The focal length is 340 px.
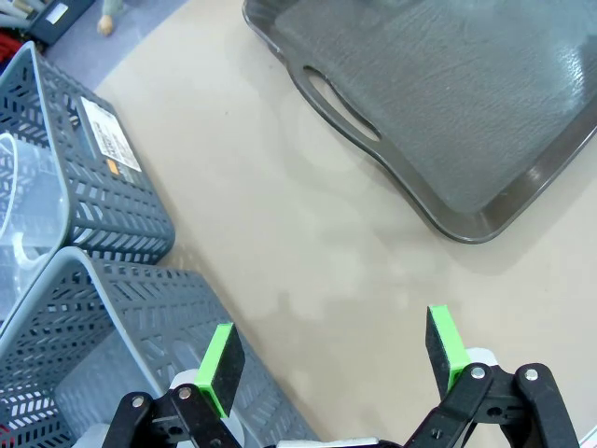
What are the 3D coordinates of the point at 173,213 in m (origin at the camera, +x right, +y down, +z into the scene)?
(-0.112, -0.014, 0.283)

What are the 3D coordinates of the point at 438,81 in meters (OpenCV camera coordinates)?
(0.108, -0.116, 0.234)

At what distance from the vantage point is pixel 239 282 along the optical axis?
10.35 inches

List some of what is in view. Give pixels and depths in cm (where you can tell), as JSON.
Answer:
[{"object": "tray", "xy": [466, 113], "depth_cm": 22.7}, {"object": "clear plastic vessel", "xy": [16, 211]}, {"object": "grey woven basket", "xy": [103, 201], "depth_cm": 19.5}]

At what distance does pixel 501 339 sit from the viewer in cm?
21.1

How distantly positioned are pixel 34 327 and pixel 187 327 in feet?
0.392

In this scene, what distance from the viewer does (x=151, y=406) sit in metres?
0.090

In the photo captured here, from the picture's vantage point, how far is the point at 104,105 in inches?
11.55

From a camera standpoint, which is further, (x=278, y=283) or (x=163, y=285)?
(x=278, y=283)

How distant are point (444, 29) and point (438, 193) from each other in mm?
147

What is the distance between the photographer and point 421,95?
236 mm

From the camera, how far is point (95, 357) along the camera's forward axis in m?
0.284

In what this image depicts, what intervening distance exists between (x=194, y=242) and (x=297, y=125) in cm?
12.8

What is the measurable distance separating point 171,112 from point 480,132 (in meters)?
0.272

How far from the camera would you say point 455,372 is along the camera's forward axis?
0.094 m

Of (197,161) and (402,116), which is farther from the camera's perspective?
(197,161)

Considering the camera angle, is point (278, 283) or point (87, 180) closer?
point (87, 180)

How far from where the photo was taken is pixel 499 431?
0.661 ft
